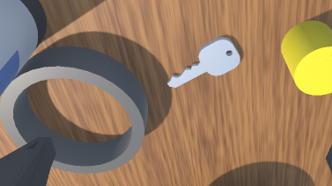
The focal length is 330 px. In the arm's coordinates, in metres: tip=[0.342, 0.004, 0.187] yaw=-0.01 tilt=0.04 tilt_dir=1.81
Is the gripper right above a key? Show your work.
Key: at (209, 61)
Where the gripper would land: (189, 35)
Offset right in the picture ≈ 0.013 m
Offset up in the picture ≈ -0.016 m
Picture right, in the arm's axes = (cos(yaw), sin(yaw)) = (cos(-0.01), sin(-0.01)) = (1.000, -0.010)
Picture up, in the arm's axes = (-sin(yaw), cos(yaw)) = (0.010, 1.000)
Move = offset right × picture right + offset up × picture up = 0.013 × (1.000, -0.010) + (-0.016) × (0.010, 1.000) = (0.013, -0.016) m
New position = tip + move = (0.342, 0.004) + (0.013, -0.016) = (0.355, -0.012) m
Length of the move = √(0.013² + (-0.016)²) = 0.021 m
Lined up (within 0.02 m)? 0.021 ≥ 0.02, so no
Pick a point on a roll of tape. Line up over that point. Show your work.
Roll of tape: at (90, 72)
Where the gripper would land: (189, 35)
Offset right in the picture ≈ -0.056 m
Offset up in the picture ≈ -0.013 m
Picture right, in the arm's axes = (cos(yaw), sin(yaw)) = (cos(-0.01), sin(-0.01)) = (1.000, -0.010)
Picture up, in the arm's axes = (-sin(yaw), cos(yaw)) = (0.010, 1.000)
Move = offset right × picture right + offset up × picture up = -0.056 × (1.000, -0.010) + (-0.013) × (0.010, 1.000) = (-0.056, -0.012) m
New position = tip + move = (0.342, 0.004) + (-0.056, -0.012) = (0.286, -0.008) m
Length of the move = √((-0.056)² + (-0.012)²) = 0.057 m
Lined up before moving (within 0.02 m)? 0.057 ≥ 0.02, so no
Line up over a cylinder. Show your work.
Cylinder: at (316, 58)
Where the gripper would land: (189, 35)
Offset right in the picture ≈ 0.065 m
Offset up in the picture ≈ 0.004 m
Picture right, in the arm's axes = (cos(yaw), sin(yaw)) = (cos(-0.01), sin(-0.01)) = (1.000, -0.010)
Picture up, in the arm's axes = (-sin(yaw), cos(yaw)) = (0.010, 1.000)
Move = offset right × picture right + offset up × picture up = 0.065 × (1.000, -0.010) + 0.004 × (0.010, 1.000) = (0.065, 0.003) m
New position = tip + move = (0.342, 0.004) + (0.065, 0.003) = (0.407, 0.007) m
Length of the move = √(0.065² + 0.003²) = 0.065 m
Lined up before moving (within 0.02 m)? 0.065 ≥ 0.02, so no
